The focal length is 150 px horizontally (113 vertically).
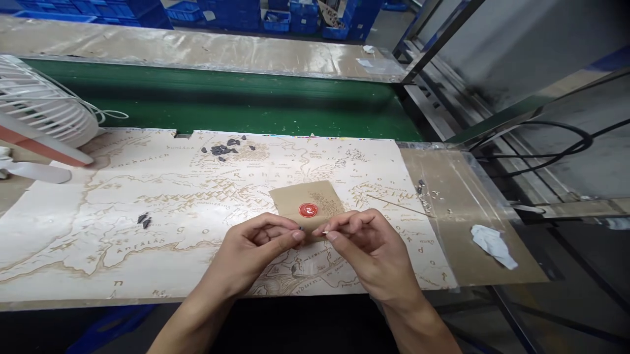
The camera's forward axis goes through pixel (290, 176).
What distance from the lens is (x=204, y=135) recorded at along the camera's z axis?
15.50 inches

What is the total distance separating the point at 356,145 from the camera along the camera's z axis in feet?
1.37

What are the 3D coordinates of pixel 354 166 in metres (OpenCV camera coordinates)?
(0.160, -0.034, 0.387)

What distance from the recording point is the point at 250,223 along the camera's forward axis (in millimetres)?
204

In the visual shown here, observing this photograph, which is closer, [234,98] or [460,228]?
[460,228]

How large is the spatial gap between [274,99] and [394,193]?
507mm

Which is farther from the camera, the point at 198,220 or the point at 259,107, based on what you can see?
the point at 259,107

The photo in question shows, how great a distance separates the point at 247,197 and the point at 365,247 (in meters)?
0.24

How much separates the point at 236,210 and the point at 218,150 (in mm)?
195

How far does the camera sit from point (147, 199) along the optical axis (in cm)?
31.2

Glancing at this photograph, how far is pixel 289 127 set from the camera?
1.456 feet

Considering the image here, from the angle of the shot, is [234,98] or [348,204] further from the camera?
[234,98]

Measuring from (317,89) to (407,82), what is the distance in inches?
15.00

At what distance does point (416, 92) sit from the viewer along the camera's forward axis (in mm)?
590

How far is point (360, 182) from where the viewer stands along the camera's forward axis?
1.208ft

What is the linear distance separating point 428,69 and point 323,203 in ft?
2.96

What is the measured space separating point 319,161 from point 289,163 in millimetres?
78

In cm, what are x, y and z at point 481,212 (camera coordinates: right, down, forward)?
(44.7, 11.2, 36.1)

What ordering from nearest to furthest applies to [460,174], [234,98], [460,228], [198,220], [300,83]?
1. [198,220]
2. [460,228]
3. [460,174]
4. [234,98]
5. [300,83]

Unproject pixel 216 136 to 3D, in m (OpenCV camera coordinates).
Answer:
(-0.193, -0.137, 0.394)

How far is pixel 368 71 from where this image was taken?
0.63 metres

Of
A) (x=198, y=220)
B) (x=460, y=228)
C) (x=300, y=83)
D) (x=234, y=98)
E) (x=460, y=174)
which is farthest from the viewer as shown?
(x=300, y=83)

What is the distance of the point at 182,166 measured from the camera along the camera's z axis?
0.35 metres
